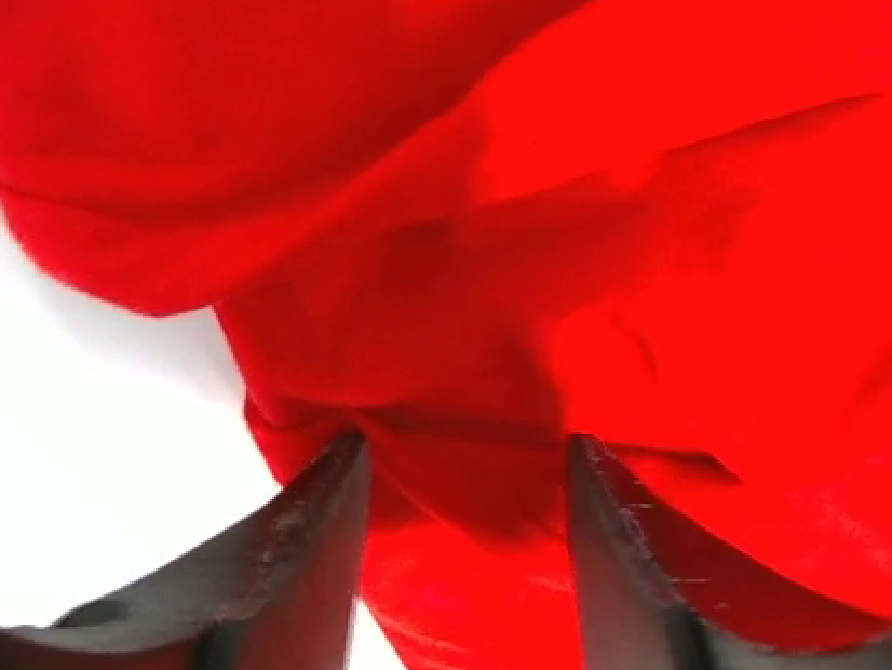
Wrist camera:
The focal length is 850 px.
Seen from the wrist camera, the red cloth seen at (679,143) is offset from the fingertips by thirty-one millimetres right.
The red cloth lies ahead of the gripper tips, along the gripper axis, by eighteen millimetres.
